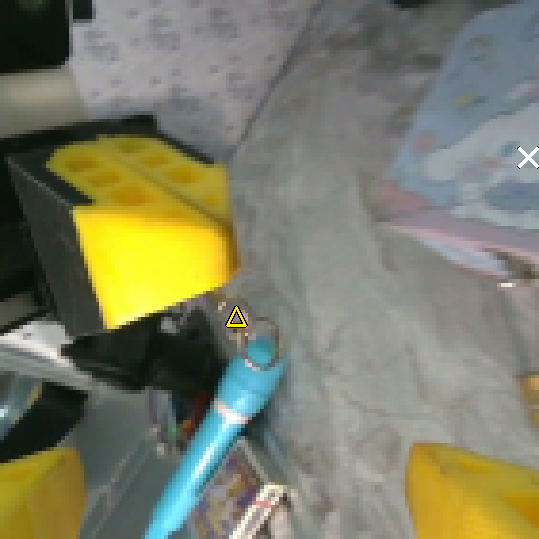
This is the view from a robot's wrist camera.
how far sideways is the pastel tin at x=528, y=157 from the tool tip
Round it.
right: 13 centimetres
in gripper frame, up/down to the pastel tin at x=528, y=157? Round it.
up: 4 centimetres
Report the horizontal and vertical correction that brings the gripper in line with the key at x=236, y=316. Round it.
left: 0 centimetres and up: 1 centimetre
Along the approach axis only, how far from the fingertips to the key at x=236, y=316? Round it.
5 centimetres
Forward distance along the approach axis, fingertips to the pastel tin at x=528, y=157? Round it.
14 centimetres
